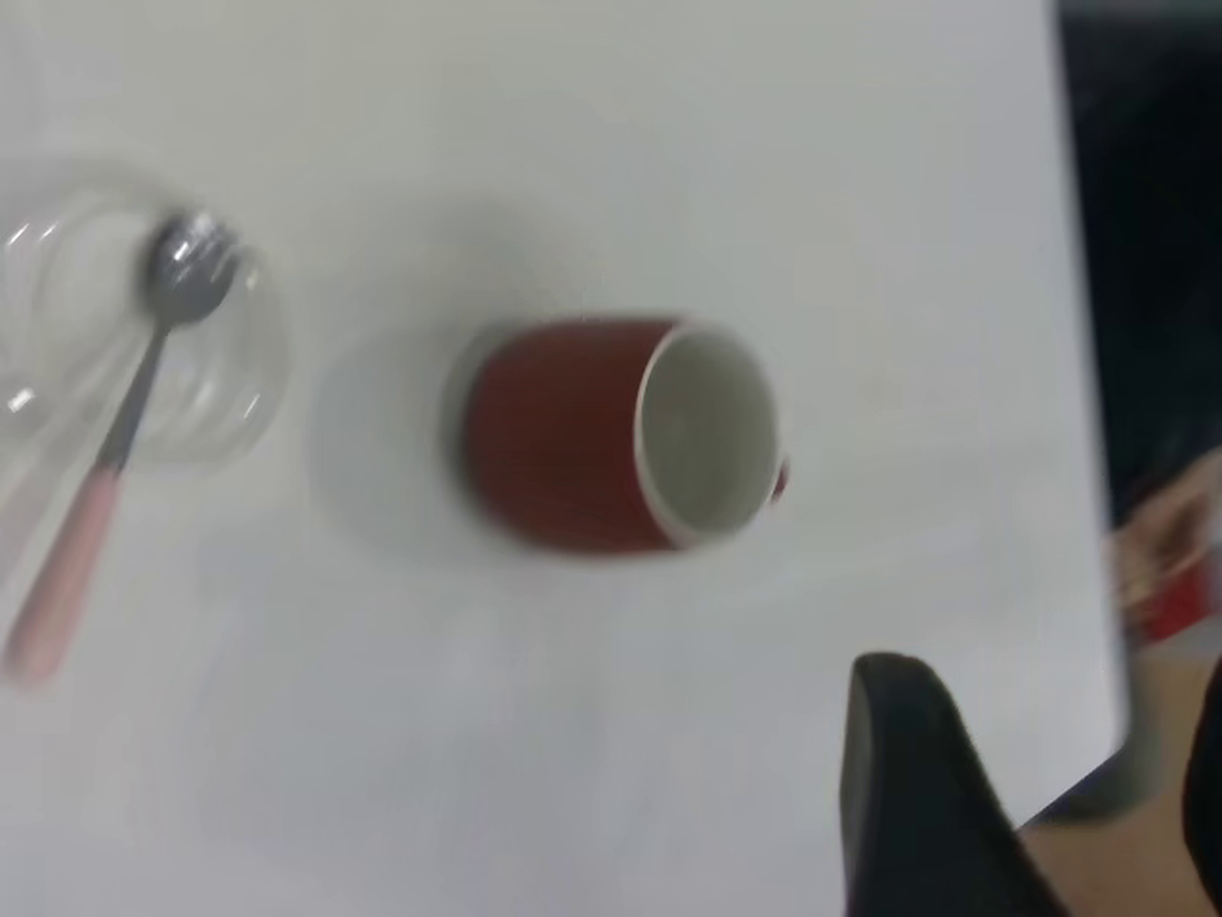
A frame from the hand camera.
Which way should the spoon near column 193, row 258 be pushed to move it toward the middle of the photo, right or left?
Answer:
right
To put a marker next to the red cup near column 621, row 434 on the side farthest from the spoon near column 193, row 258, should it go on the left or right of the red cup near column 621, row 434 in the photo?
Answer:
right
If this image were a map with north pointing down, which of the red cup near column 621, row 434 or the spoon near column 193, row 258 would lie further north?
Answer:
the red cup
